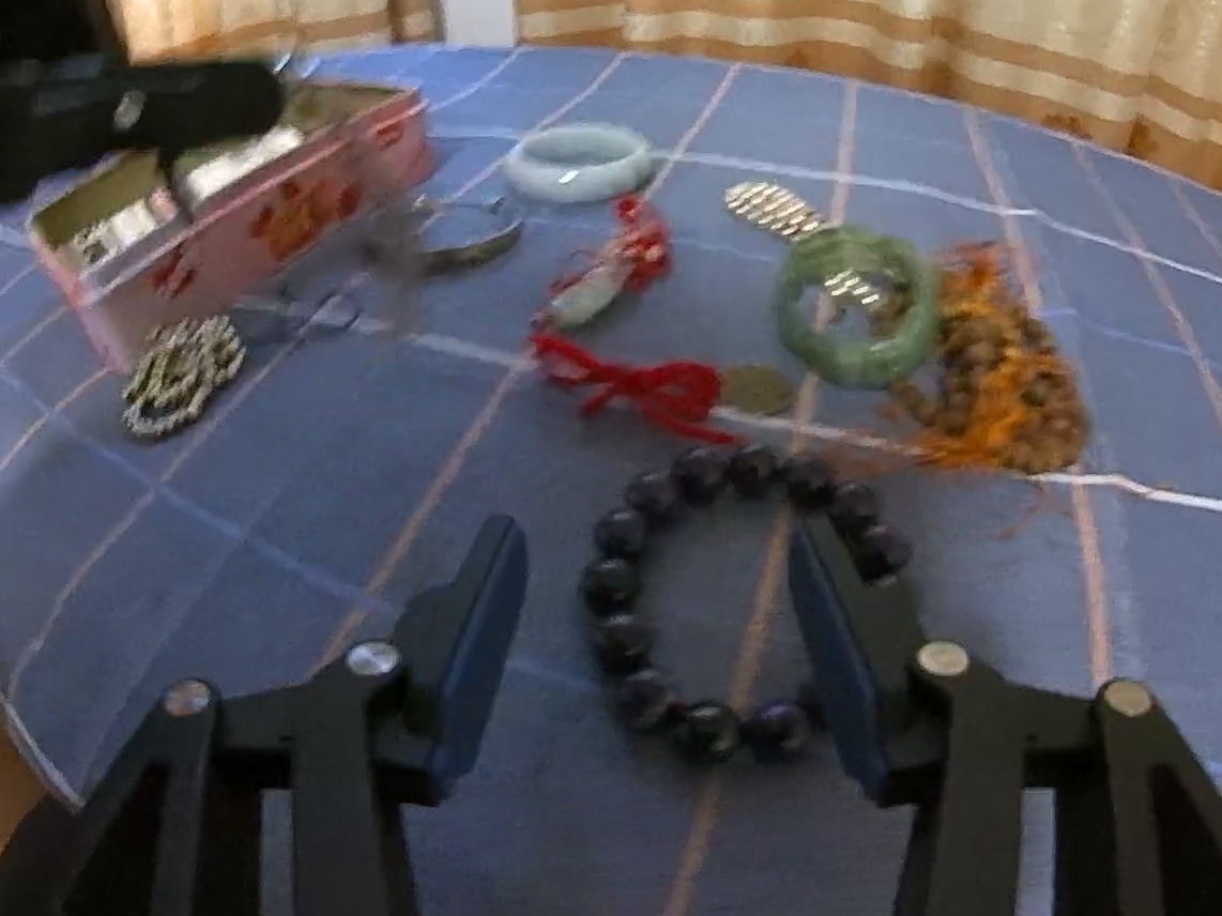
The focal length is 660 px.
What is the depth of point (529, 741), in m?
0.117
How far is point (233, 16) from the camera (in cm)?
86.1
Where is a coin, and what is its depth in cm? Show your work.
Pixel: (753, 388)
Opposite edges: (721, 390), (794, 390)
Span in pixels = 794 - 721 = 73 px
Physical span ≈ 2.3 cm
Distance = focal length · physical span / span in pixels = 660 · 2.3 / 73 = 20.8 cm
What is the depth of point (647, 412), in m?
0.188
